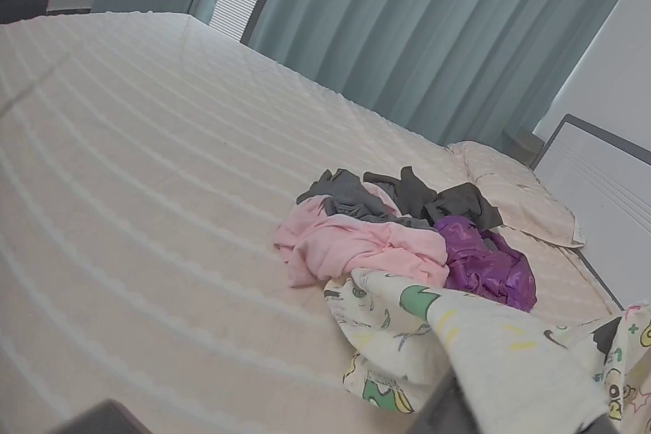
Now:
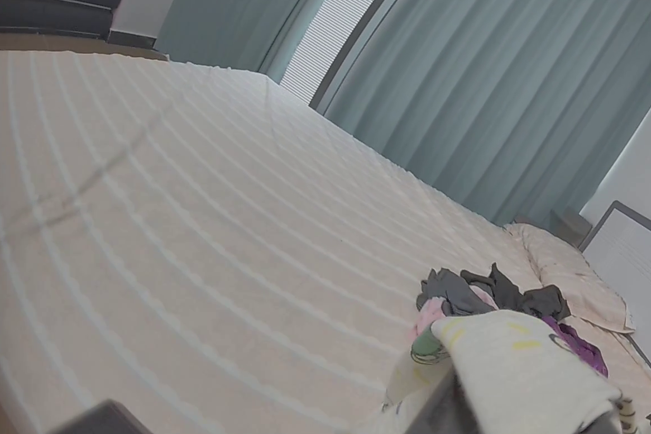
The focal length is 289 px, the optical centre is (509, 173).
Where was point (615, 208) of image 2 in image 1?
[566, 121]
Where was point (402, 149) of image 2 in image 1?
[336, 75]
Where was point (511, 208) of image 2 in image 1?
[459, 130]
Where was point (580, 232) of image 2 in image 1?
[532, 150]
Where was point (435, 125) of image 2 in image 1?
[369, 46]
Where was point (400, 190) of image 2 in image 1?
[319, 107]
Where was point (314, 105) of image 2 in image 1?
[243, 41]
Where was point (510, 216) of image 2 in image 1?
[458, 138]
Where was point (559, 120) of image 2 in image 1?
[504, 33]
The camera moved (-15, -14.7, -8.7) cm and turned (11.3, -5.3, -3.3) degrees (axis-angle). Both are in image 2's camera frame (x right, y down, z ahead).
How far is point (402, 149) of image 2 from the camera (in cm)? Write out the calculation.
In image 1: (336, 75)
Lens distortion: too large to triangulate
Estimated depth ≈ 162.7 cm
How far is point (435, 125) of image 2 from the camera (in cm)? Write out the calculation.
In image 1: (369, 46)
Lens distortion: too large to triangulate
Estimated depth ≈ 163.3 cm
